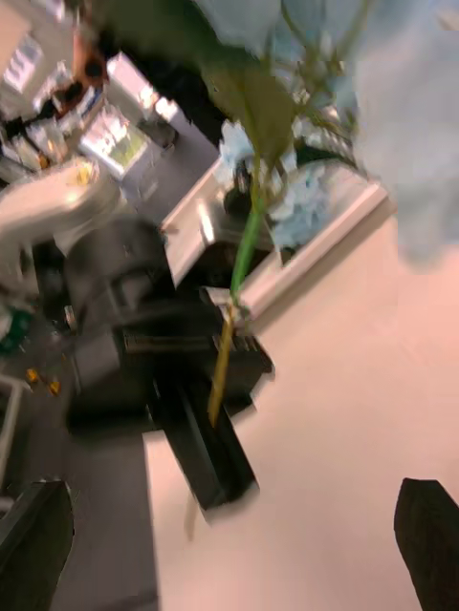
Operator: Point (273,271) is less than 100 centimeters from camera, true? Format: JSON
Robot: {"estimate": true}
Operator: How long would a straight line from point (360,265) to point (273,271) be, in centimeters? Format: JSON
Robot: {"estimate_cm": 12.2}
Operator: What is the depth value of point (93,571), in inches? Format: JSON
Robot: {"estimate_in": 67.7}
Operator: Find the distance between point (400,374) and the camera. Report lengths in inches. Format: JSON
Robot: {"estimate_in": 15.5}
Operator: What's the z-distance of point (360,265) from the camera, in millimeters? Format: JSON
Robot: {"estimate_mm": 496}
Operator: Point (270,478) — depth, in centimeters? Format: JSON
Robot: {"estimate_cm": 44.1}
